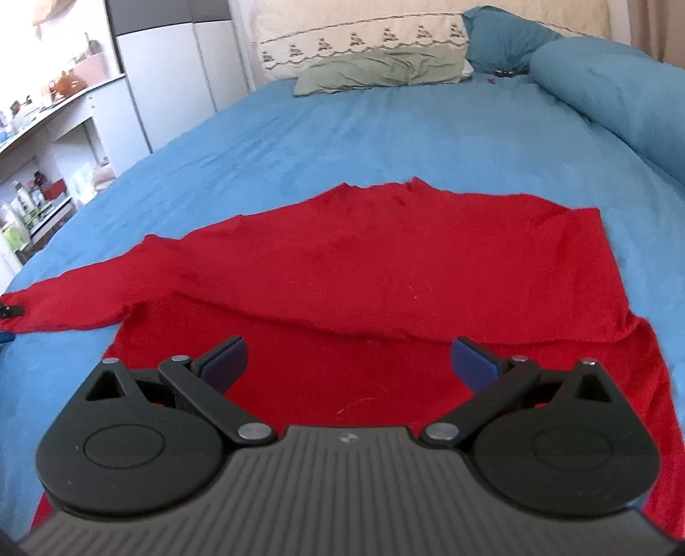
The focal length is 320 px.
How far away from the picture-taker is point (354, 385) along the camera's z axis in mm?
186

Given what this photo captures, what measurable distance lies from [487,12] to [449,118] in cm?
93.5

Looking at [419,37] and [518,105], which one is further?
[419,37]

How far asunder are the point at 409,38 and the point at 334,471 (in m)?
1.53

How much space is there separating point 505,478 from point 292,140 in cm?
63.8

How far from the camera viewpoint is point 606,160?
33.1cm

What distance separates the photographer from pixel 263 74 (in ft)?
4.82

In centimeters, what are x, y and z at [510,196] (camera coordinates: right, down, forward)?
(17.1, -7.5, 29.4)

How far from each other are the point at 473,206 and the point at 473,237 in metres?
0.05

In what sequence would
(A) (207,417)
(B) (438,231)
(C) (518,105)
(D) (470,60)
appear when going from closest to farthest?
(A) (207,417) < (B) (438,231) < (C) (518,105) < (D) (470,60)

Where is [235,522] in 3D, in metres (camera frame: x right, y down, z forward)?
(-0.017, 0.039, 0.035)

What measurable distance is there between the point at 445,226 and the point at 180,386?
25.5 centimetres

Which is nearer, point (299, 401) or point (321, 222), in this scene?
point (299, 401)

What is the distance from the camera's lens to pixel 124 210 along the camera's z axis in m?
0.49

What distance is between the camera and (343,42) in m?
1.21

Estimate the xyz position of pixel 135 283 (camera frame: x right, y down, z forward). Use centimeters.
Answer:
(-23.4, 1.7, 29.9)

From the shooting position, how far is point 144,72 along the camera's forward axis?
0.84m

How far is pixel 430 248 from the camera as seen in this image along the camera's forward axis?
10.18 inches

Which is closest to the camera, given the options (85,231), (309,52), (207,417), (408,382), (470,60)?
(207,417)

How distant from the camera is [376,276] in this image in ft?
0.81

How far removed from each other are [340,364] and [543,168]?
35.8 centimetres

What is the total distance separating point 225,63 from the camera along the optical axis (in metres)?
1.33

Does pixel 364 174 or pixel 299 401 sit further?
pixel 364 174
